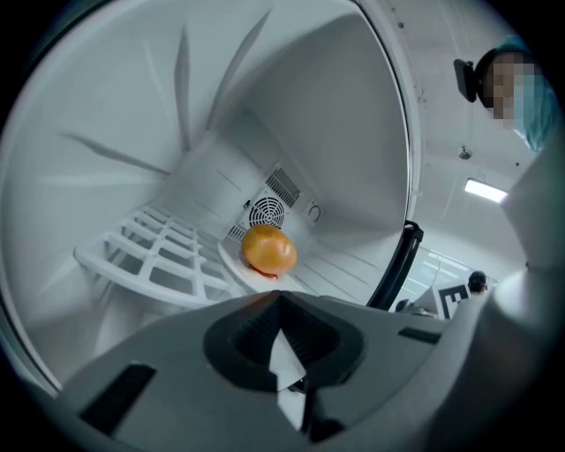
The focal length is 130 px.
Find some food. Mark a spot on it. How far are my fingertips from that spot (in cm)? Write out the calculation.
Where the fingertips would meet: pixel (290, 287), depth ≈ 11.0 cm
Food: pixel (269, 252), depth ≈ 15.7 cm
Forward = object depth - fingertip depth = 15.7 - 11.0 = 4.7 cm
Right of the fingertips ≈ -2.2 cm
Down from the fingertips ≈ -2.3 cm
Straight-line distance = √(forward² + right² + down²) = √(4.7² + (-2.2)² + (-2.3)²) = 5.7 cm
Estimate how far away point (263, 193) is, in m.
0.250
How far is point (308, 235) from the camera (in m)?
0.368
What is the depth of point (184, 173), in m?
0.163
